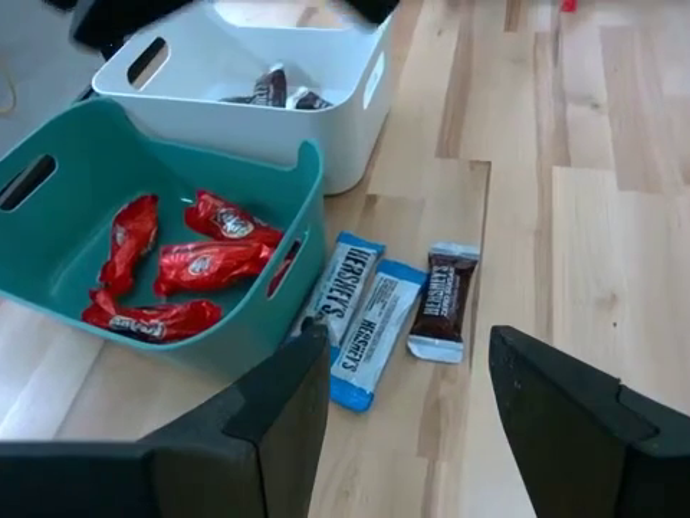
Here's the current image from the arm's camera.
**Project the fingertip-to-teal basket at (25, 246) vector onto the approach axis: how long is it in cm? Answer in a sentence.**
For the fingertips to be even with the teal basket at (25, 246), the arm must advance 18.9 cm.

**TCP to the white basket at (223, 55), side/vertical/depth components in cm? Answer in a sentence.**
The end effector reaches the white basket at (223, 55) with its fingertips after moving 14.1 cm to the left, 8.9 cm up and 35.5 cm forward.

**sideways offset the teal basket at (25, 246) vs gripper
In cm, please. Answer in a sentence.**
The left-right offset of the teal basket at (25, 246) with respect to the end effector is 23.6 cm to the left.

